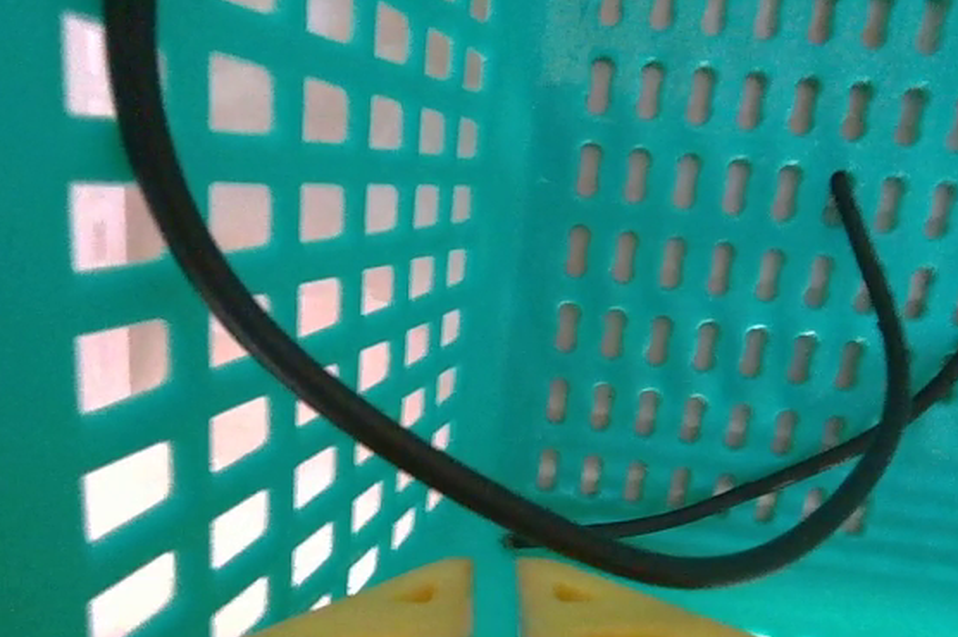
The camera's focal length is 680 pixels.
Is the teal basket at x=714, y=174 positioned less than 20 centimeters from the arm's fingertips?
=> yes
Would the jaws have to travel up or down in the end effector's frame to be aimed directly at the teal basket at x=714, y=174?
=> up
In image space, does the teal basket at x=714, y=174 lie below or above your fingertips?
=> above
